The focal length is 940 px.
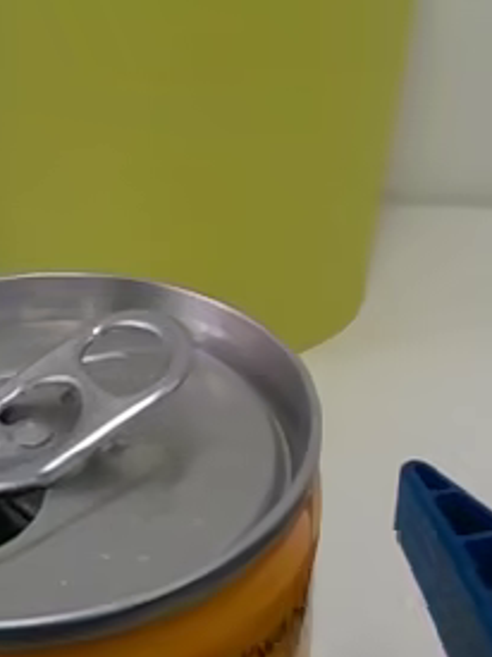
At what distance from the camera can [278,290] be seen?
32.8 centimetres

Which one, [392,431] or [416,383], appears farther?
[416,383]

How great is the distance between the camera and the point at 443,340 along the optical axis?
14.09 inches

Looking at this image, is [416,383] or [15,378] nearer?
[15,378]

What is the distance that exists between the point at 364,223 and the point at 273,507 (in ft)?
0.94

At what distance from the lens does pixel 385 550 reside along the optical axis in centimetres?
26.2

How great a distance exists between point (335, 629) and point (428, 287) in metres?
0.19

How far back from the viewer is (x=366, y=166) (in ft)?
1.09

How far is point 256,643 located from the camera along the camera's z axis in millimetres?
73

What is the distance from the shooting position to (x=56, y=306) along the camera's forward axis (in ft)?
0.33

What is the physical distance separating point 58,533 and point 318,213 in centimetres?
26.0

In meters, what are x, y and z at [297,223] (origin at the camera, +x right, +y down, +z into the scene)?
(0.017, -0.036, 0.318)

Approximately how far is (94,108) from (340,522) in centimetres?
13.9

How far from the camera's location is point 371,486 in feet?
0.93

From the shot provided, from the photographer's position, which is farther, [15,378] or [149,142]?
[149,142]

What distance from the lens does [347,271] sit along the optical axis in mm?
353

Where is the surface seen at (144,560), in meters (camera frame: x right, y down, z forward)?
(-0.007, 0.016, 0.068)
